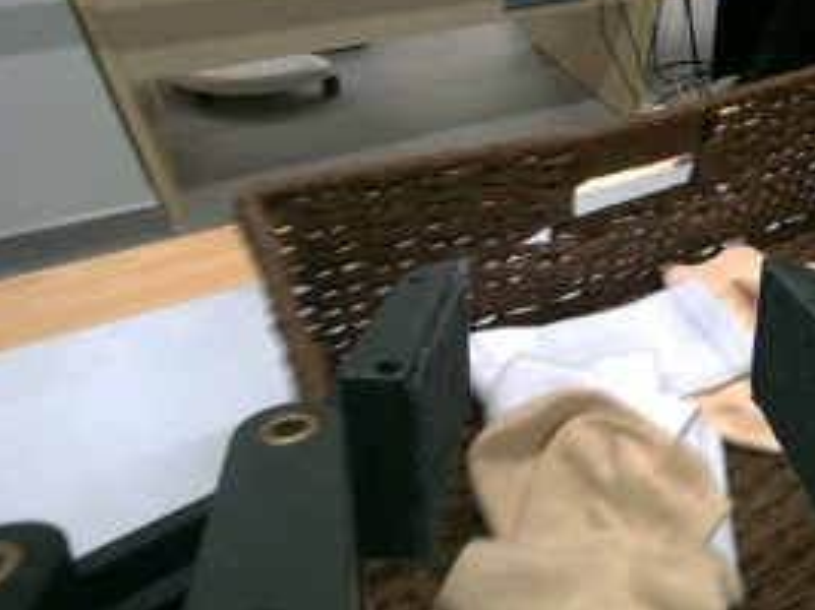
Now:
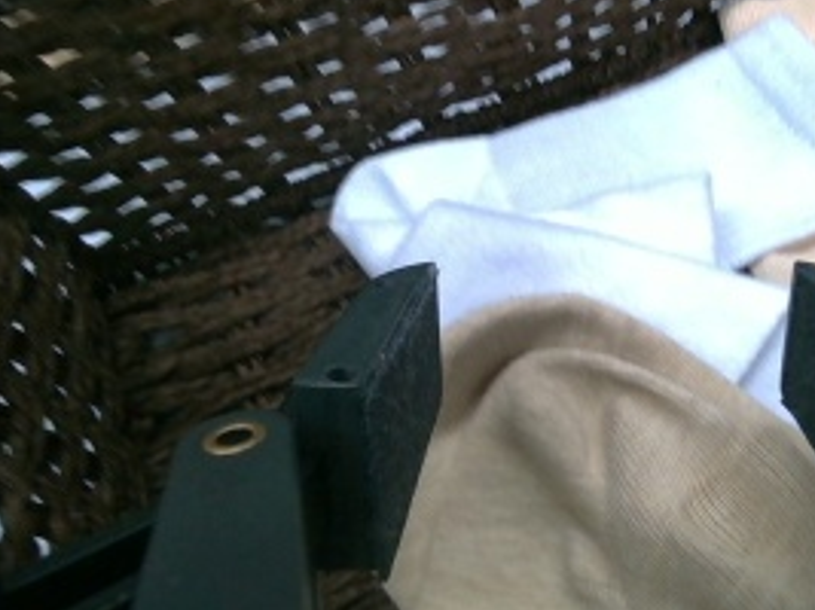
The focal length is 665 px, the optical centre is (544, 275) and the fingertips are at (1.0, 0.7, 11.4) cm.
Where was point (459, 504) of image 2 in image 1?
[533, 493]
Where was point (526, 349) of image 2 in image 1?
[572, 416]
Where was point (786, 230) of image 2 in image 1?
[697, 383]
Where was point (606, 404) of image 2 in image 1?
[612, 439]
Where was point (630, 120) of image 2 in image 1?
[614, 323]
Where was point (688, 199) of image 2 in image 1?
[646, 361]
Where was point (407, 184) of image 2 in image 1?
[492, 348]
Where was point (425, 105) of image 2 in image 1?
[501, 307]
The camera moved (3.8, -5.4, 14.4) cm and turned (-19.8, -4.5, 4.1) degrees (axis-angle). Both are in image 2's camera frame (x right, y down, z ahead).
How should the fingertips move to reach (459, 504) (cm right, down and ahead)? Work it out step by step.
Same point in image 1: (533, 493)
Lens distortion: small
Corrected for the turn = (533, 493) rotated by (19.8, 4.5, -4.1) degrees = (592, 255)
Shift in y = 255 − 504 = -249 px
Pixels from centre = 255 − 275 = -20 px
Depth = (focal length × move down − pixels from centre × move ahead) ÷ shift = (665 × (-5.4) − (-20) × 14.4) ÷ (-249) = (-3591 − (-288)) ÷ (-249) = -3303 ÷ (-249) = 13.3 cm
Right of the camera = (x − centre x) × depth ÷ focal length = (459 − 544) × 13.3 ÷ 665 = -1.7 cm
Down from the camera = (y − centre y) × depth ÷ focal length = (504 − 275) × 13.3 ÷ 665 = 4.6 cm
Offset = (right, down, depth) − fingertips = (-1.7, 4.6, 13.3) − (1.0, 0.7, 11.4) = (-2.7, 3.9, 1.9) cm
Between the fingers? no
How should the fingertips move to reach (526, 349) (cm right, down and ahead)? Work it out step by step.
Same point in image 1: (572, 416)
Lens distortion: small
Corrected for the turn = (572, 416) rotated by (19.8, 4.5, -4.1) degrees = (626, 180)
Shift in y = 180 − 349 = -169 px
Pixels from centre = 180 − 275 = -95 px
Depth = (focal length × move down − pixels from centre × move ahead) ÷ shift = (665 × (-5.4) − (-95) × 14.4) ÷ (-169) = (-3591 − (-1368)) ÷ (-169) = -2223 ÷ (-169) = 13.2 cm
Right of the camera = (x − centre x) × depth ÷ focal length = (526 − 544) × 13.2 ÷ 665 = -0.4 cm
Down from the camera = (y − centre y) × depth ÷ focal length = (349 − 275) × 13.2 ÷ 665 = 1.5 cm
Offset = (right, down, depth) − fingertips = (-0.4, 1.5, 13.2) − (1.0, 0.7, 11.4) = (-1.4, 0.8, 1.8) cm
Between the fingers? maybe
